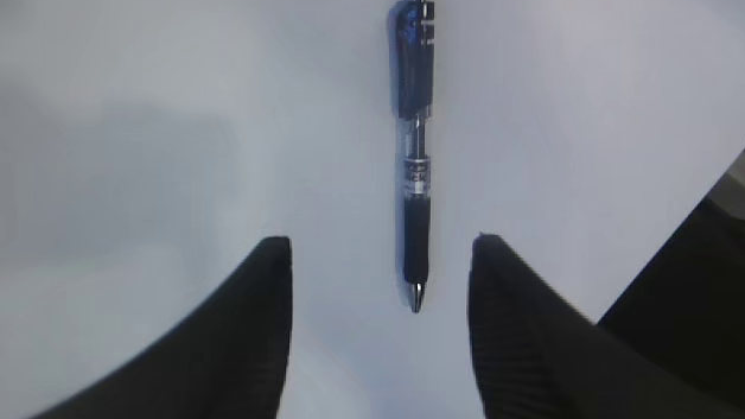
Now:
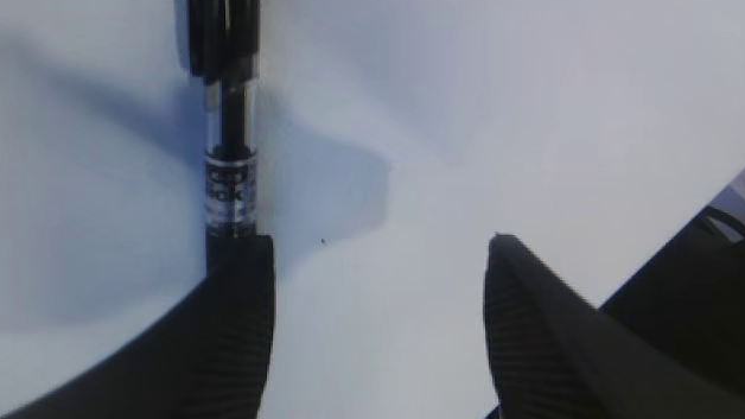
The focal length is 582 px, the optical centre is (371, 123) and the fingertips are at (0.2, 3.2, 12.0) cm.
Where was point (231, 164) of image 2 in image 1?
[419, 161]
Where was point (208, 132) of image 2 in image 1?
[406, 145]
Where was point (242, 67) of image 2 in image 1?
[424, 111]
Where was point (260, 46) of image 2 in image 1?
[432, 101]
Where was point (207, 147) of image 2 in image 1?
[405, 154]
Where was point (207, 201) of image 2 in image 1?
[405, 182]
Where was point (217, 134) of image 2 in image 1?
[411, 146]
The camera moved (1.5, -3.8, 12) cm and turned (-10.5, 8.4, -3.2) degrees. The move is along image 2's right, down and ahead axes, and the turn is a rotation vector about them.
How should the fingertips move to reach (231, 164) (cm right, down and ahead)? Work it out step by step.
In image 1: (419, 161)
Lens distortion: small
Without the rotation = (419, 161) rotated by (10.5, -8.4, 3.2) degrees = (334, 54)
Parallax in y = 54 - 164 = -110 px
Pixels from centre = 54 - 123 = -69 px
Depth = (focal length * move down - pixels from centre * move ahead) / parallax = (582 * (-3.8) - (-69) * 12) / (-110) = (-2211.6 - (-828)) / (-110) = -1383.6 / (-110) = 12.6 cm
Right of the camera = (x - centre x) * depth / focal length = (231 - 371) * 12.6 / 582 = -3.0 cm
Down from the camera = (y - centre y) * depth / focal length = (164 - 123) * 12.6 / 582 = 0.9 cm
Offset = (right, down, depth) - fingertips = (-3.0, 0.9, 12.6) - (0.2, 3.2, 12.0) = (-3.2, -2.3, 0.6) cm
Would the fingertips close on that exact spot? no
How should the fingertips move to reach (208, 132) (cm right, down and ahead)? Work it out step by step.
In image 1: (406, 145)
Lens distortion: small
Without the rotation = (406, 145) rotated by (10.5, -8.4, 3.2) degrees = (322, 37)
Parallax in x = 322 - 208 = 114 px
Pixels from centre = 322 - 371 = -49 px
Depth = (focal length * move right - pixels from centre * move ahead) / parallax = (582 * 1.5 - (-49) * 12) / 114 = (873 - (-588)) / 114 = 1461 / 114 = 12.8 cm
Right of the camera = (x - centre x) * depth / focal length = (208 - 371) * 12.8 / 582 = -3.6 cm
Down from the camera = (y - centre y) * depth / focal length = (132 - 123) * 12.8 / 582 = 0.2 cm
Offset = (right, down, depth) - fingertips = (-3.6, 0.2, 12.8) - (0.2, 3.2, 12.0) = (-3.8, -3.0, 0.8) cm
Would the fingertips close on that exact spot? no
